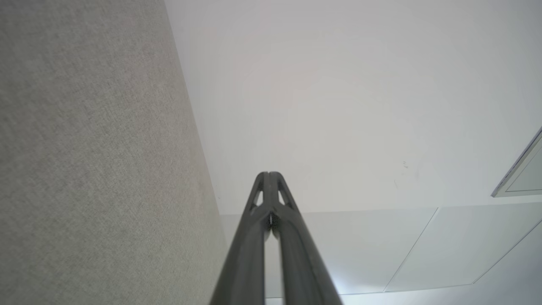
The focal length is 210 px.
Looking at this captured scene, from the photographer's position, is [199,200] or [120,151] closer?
[120,151]

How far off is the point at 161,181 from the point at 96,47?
16.0 centimetres

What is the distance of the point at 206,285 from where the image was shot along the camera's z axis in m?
0.43

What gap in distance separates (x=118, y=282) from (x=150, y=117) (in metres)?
0.17

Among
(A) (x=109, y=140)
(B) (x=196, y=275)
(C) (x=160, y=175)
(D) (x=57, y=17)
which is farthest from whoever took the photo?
(B) (x=196, y=275)

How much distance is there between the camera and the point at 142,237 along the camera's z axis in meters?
0.22

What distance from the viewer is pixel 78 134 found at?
0.506 feet

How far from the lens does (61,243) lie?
139mm

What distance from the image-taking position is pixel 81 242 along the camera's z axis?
15.3 cm

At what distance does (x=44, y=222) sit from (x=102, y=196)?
0.149ft

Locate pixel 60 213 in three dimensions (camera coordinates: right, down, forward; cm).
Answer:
(-14.7, 4.7, 13.9)

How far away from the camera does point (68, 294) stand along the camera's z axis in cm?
14.2

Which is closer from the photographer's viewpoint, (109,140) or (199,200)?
(109,140)

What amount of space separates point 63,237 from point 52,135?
72 mm

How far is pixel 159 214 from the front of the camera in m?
0.26

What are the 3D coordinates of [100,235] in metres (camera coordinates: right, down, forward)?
(-0.144, 0.075, 0.170)

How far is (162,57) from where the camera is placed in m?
0.30

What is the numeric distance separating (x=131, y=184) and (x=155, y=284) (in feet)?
0.43

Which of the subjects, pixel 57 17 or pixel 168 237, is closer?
pixel 57 17

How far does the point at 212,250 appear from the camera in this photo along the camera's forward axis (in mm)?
487

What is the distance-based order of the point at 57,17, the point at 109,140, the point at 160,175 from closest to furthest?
the point at 57,17, the point at 109,140, the point at 160,175

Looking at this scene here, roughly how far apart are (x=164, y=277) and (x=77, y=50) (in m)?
0.27

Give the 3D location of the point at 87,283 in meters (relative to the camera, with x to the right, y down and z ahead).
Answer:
(-0.146, 0.110, 0.158)
